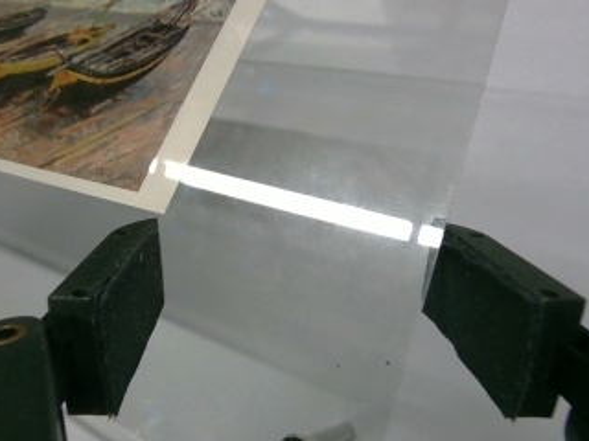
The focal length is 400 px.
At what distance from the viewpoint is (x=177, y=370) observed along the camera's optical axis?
0.159 m

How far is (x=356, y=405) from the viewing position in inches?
5.68

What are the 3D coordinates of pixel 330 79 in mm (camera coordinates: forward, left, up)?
(260, -23, 91)

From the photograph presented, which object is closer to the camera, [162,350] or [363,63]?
[162,350]

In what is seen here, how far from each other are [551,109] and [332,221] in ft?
0.430

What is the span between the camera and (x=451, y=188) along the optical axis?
0.643 ft

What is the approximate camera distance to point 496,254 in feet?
0.290

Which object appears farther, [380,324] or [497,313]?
[380,324]

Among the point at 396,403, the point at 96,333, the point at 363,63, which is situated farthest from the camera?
the point at 363,63

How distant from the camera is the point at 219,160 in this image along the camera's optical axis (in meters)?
0.229

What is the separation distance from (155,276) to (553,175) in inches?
7.27

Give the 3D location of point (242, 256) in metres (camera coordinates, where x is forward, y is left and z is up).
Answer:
(0.188, 0.025, -0.017)

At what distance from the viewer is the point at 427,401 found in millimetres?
143

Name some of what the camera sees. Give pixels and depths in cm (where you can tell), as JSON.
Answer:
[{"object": "sheet", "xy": [350, 120], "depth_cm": 23.5}, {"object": "small metal pin", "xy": [323, 432]}]

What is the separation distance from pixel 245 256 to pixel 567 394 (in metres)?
0.136

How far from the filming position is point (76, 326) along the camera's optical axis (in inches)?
2.48

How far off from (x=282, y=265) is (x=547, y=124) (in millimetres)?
153

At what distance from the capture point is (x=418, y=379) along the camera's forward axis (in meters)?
0.147
